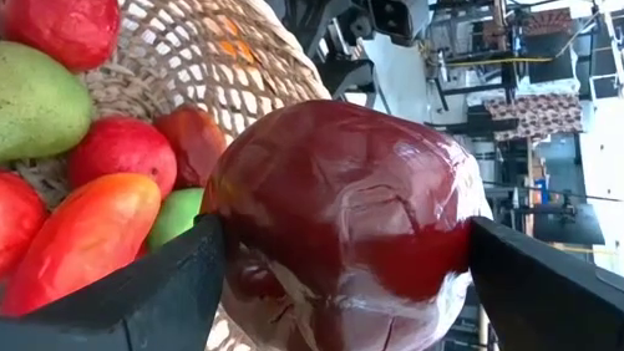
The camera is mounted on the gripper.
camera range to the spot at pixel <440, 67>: 4.7 meters
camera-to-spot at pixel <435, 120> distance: 4.9 meters
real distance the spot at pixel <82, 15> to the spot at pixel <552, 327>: 0.3 meters
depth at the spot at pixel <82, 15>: 0.3 meters
